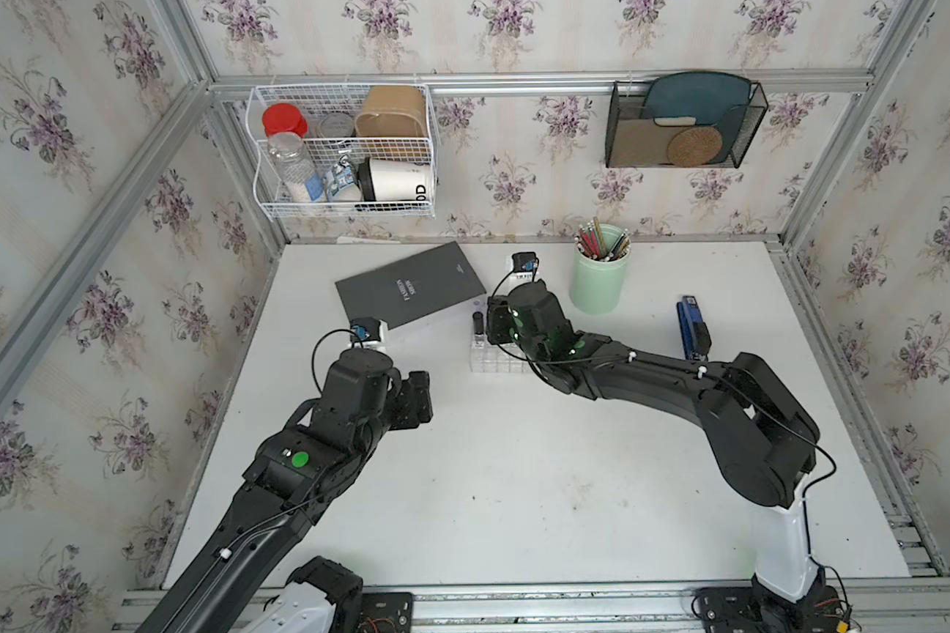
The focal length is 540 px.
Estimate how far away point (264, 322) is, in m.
1.101
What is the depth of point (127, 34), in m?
0.787
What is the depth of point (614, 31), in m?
0.931
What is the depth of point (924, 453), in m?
0.893
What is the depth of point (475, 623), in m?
0.759
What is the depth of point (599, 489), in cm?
87.3
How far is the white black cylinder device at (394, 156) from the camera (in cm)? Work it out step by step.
True span: about 9.7 cm
Opposite edges: (367, 156), (422, 157)
Apparent span = sqrt((422 - 367)^2 + (157 - 156)^2) = 55 px
Distance from the camera = focal length * true span / apparent span = 540 * 9.7 / 55 = 95.2 cm
